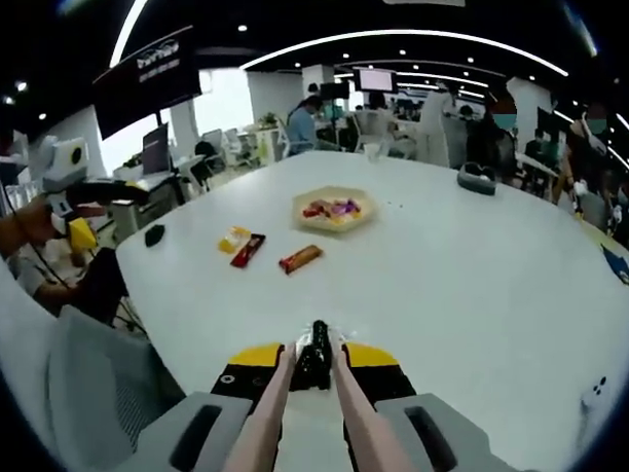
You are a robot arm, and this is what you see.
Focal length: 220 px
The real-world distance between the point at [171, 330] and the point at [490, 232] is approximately 0.703 meters.
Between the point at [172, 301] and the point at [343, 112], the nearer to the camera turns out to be the point at [172, 301].
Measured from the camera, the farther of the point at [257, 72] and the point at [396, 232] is the point at [257, 72].
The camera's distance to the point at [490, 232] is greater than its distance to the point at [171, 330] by 0.146 meters.
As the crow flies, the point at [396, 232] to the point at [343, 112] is 4.047 meters.
